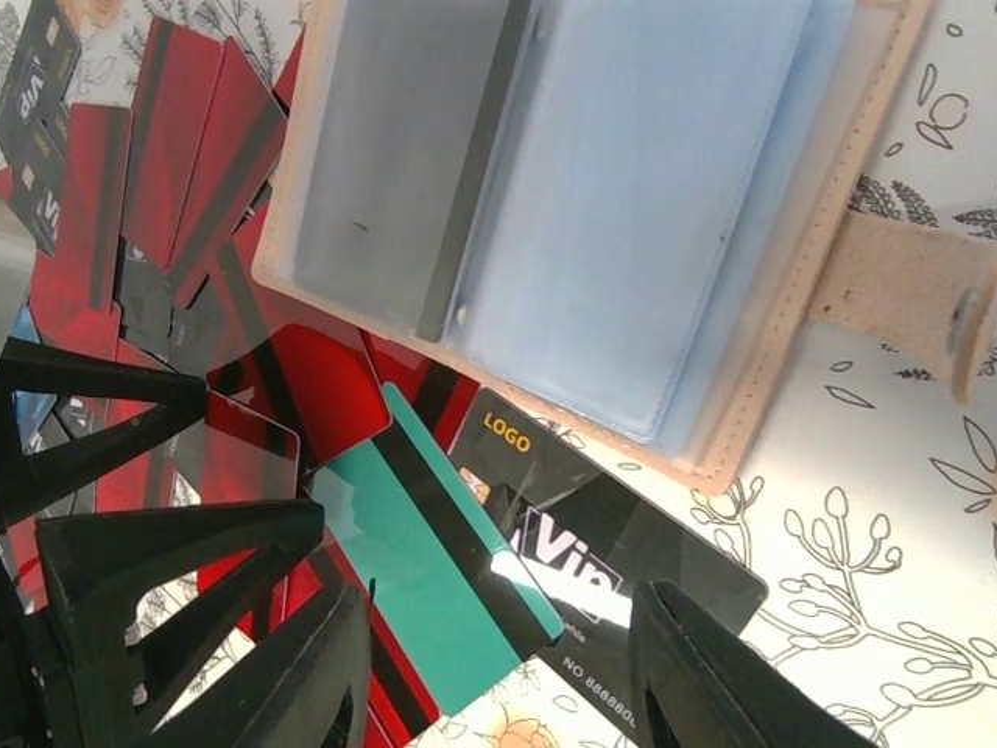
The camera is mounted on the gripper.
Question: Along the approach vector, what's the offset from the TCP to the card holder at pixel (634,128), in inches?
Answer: 3.2

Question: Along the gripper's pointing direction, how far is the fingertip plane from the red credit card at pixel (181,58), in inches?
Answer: 7.9

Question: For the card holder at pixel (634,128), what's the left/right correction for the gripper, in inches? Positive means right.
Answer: +1.0

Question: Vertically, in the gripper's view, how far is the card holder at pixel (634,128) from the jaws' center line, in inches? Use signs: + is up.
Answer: +2.3

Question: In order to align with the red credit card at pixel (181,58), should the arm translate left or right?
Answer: left

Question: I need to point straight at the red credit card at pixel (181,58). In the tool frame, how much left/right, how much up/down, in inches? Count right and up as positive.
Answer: [-4.9, +2.9]

